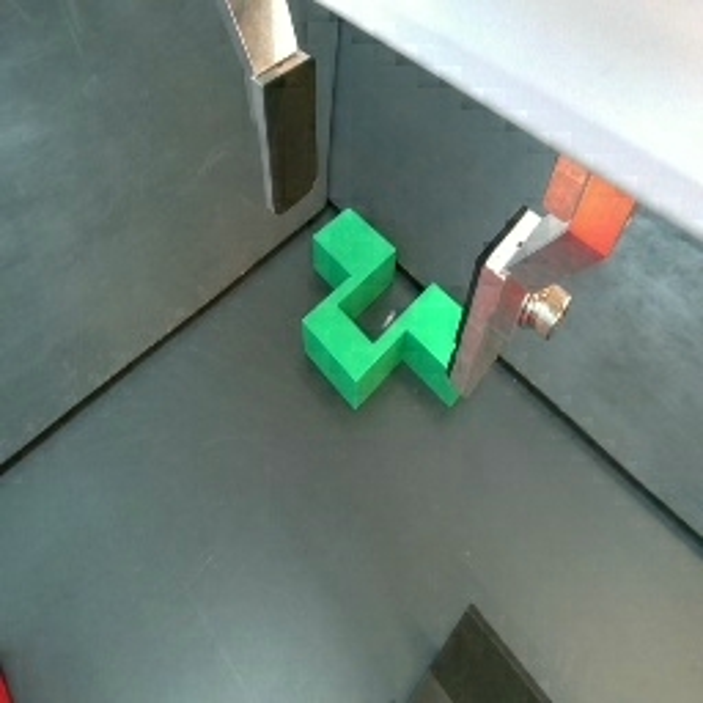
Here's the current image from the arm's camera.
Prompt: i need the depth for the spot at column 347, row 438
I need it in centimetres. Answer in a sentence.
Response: From where the picture was taken, the spot at column 347, row 438 is about 32.4 cm away.

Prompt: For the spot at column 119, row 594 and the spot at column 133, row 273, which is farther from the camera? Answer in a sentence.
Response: Out of the spot at column 119, row 594 and the spot at column 133, row 273, the one further from the camera is the spot at column 133, row 273.

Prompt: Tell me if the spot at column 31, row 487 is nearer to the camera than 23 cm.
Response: No.

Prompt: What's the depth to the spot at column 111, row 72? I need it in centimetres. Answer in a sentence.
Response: Relative to the camera, the spot at column 111, row 72 sits at a depth of 32.4 cm.

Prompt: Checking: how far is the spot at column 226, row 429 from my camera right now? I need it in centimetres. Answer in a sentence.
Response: The distance between the lens and the spot at column 226, row 429 is 32.7 cm.

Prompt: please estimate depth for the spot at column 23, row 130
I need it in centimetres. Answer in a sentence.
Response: The depth of the spot at column 23, row 130 is 29.8 cm.

